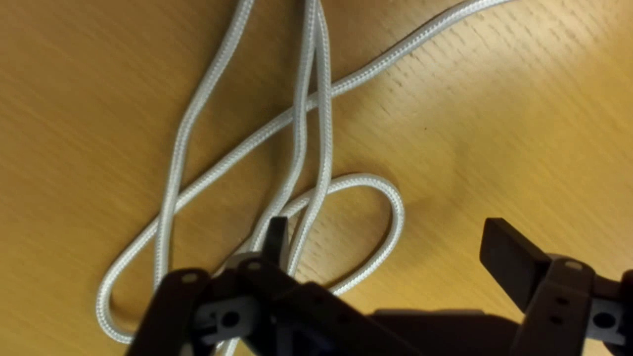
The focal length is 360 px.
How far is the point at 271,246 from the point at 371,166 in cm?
8.2

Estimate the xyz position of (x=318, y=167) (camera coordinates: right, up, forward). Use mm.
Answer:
(0, 6, 187)

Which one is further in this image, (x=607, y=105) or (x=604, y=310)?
(x=607, y=105)

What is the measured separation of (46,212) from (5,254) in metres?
0.035

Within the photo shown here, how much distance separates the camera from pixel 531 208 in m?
0.201

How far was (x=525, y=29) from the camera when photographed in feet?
0.574

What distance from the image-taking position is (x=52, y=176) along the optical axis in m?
0.186

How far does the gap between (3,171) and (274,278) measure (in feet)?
0.550

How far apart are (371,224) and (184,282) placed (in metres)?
0.118

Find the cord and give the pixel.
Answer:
(325, 123)

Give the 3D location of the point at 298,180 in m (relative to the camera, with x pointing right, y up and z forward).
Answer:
(-0.011, 0.000, 0.191)

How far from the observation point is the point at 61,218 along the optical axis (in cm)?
19.2

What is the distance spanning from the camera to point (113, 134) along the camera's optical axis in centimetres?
18.1

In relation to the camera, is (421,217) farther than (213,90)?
Yes

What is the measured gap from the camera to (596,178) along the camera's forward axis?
0.198 m

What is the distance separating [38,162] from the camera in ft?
0.602

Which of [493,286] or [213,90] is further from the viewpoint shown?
[493,286]

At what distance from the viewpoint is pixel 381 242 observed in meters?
0.204
